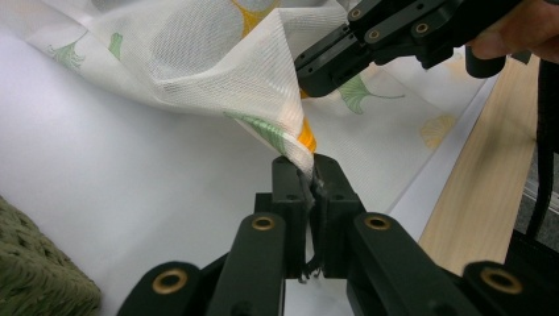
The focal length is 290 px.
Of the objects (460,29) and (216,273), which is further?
(460,29)

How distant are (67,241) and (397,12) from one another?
20.9cm

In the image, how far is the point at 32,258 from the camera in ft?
0.307

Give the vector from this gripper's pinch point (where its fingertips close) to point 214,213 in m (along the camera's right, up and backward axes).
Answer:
(-0.049, -0.026, -0.059)

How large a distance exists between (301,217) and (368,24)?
128mm

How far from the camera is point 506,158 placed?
0.253 m

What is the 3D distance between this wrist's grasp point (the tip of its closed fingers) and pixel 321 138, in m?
0.105

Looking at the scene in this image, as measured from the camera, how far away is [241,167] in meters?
0.194

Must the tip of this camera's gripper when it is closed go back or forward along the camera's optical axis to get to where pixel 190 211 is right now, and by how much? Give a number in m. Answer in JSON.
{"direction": "forward", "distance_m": 0.058}

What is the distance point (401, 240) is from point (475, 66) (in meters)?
0.194

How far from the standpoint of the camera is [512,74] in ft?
1.077

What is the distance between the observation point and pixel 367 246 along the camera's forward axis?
6.1 centimetres

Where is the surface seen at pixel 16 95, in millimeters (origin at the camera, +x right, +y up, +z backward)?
(-187, 45, -202)

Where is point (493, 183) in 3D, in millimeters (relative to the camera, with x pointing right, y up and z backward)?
(178, -21, -236)

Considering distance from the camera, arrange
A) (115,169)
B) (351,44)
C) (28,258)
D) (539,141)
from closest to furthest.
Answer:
(28,258)
(351,44)
(115,169)
(539,141)

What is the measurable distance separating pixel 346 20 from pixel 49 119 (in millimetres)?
208

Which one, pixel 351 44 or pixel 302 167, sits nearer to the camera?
pixel 302 167

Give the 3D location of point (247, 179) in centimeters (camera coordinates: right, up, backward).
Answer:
(-2.1, -1.4, -18.9)

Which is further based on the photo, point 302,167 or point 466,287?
point 302,167

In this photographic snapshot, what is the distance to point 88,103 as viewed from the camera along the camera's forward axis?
20.7cm

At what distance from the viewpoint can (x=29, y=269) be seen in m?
0.087

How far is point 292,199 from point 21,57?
0.872 feet

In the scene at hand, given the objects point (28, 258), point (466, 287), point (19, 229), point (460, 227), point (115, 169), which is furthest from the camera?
point (460, 227)

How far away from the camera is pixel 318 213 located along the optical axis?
84 mm

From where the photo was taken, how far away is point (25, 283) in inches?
3.40

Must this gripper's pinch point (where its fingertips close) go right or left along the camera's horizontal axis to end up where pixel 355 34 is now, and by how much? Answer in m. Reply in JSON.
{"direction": "right", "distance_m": 0.031}

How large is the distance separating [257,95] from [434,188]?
0.163 metres
